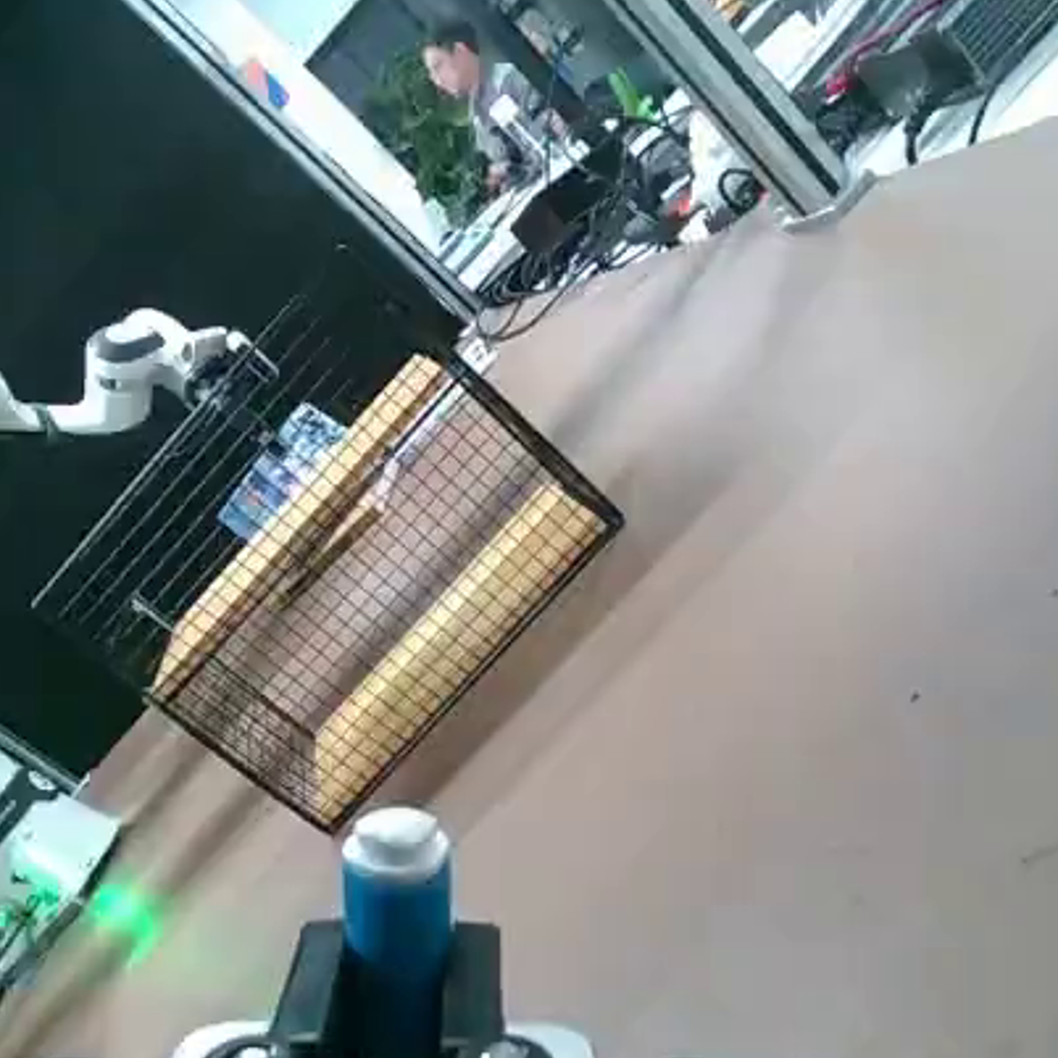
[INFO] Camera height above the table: 0.24 m
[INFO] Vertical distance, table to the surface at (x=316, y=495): 0.16 m
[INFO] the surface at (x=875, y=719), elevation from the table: 0.00 m
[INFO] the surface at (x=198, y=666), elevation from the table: 0.15 m
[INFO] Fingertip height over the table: 0.17 m
